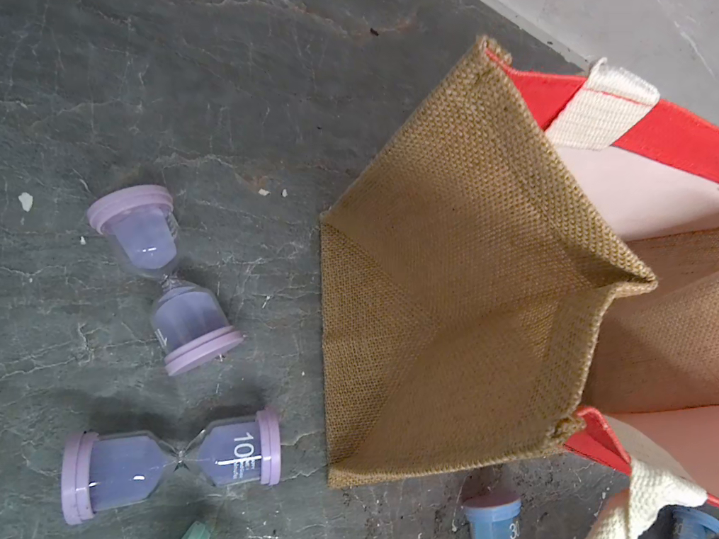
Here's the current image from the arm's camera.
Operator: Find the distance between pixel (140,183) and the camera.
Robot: 35.3 centimetres.
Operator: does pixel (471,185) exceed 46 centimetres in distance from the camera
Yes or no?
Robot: No.
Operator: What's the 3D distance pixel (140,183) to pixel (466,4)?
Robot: 33.3 centimetres.
